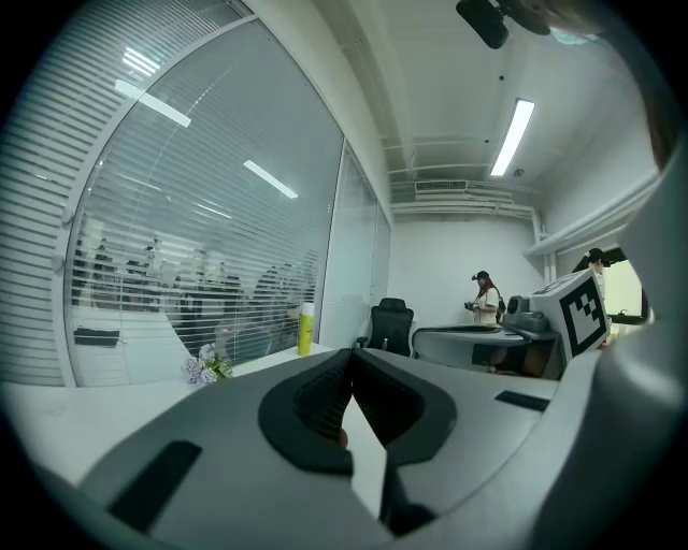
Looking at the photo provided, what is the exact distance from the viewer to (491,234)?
248.9 centimetres

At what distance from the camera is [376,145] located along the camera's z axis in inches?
77.47

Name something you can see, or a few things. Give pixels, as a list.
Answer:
- person (486, 307)

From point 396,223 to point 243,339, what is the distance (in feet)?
10.774

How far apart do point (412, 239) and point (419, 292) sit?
3.476 feet

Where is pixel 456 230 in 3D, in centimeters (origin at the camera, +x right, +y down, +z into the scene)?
(215.5, -83.0, 276.1)

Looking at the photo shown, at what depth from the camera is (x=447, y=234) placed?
2810 millimetres

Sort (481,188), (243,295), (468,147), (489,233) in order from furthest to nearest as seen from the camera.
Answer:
(489,233) → (481,188) → (468,147) → (243,295)

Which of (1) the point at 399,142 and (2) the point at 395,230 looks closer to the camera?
(1) the point at 399,142

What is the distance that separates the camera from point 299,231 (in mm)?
783

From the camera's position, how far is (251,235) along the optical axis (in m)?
0.545

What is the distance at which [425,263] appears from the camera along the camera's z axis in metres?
2.871

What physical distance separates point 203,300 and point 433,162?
11.182 ft

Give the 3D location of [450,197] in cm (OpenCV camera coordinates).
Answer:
(178.9, -129.4, 233.6)

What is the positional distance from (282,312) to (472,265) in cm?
323.7

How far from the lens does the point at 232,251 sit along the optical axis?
19.06 inches

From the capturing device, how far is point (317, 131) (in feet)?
2.693
